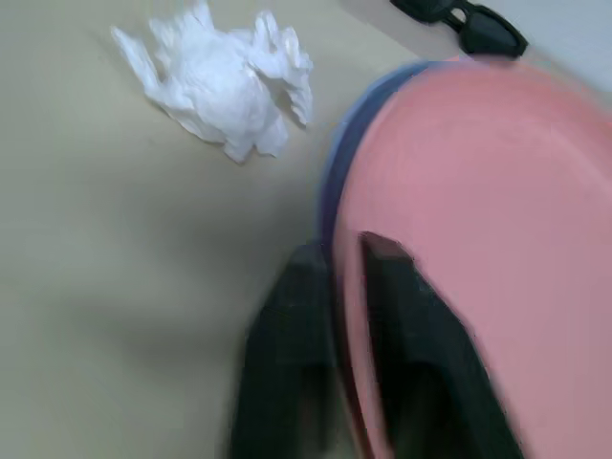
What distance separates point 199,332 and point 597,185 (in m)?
0.197

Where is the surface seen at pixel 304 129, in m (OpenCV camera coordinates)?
(0.001, -0.052, 0.195)

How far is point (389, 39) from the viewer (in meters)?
0.319

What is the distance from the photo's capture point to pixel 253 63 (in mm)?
159

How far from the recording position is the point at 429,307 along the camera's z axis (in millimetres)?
67

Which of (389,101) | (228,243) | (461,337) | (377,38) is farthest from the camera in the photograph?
(377,38)

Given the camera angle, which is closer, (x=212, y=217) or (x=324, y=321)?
(x=324, y=321)

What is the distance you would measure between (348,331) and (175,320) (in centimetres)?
7.3

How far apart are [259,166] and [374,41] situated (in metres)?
0.191

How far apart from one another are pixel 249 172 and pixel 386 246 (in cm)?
10.4

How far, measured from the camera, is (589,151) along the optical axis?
17.9cm

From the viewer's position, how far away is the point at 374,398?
7.1cm

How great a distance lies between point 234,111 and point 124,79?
0.210ft

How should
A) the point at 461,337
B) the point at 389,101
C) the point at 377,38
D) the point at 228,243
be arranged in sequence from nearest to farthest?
the point at 461,337 < the point at 389,101 < the point at 228,243 < the point at 377,38

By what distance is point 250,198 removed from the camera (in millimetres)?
166

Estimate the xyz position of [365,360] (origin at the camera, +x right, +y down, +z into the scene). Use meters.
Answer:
(0.012, 0.026, 0.074)

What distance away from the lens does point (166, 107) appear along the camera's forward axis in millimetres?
159

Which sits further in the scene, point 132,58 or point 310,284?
point 132,58

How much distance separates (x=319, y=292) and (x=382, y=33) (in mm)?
315

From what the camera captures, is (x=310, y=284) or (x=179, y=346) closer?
(x=310, y=284)

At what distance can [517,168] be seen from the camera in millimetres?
165

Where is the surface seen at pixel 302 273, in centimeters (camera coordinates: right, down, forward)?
(0.0, 0.8, 7.3)

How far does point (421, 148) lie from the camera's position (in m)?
0.131
